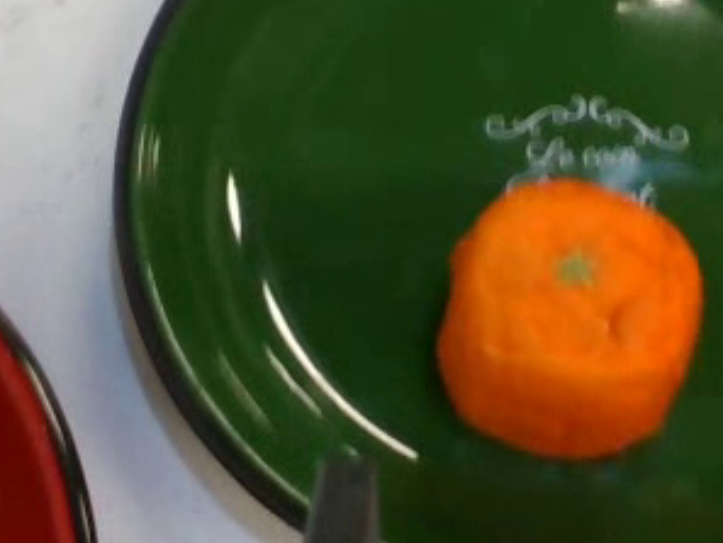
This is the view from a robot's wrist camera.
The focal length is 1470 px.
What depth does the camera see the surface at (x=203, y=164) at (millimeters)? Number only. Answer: 379
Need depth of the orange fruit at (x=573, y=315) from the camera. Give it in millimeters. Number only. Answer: 324
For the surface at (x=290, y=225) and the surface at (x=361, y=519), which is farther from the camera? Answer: surface at (x=290, y=225)
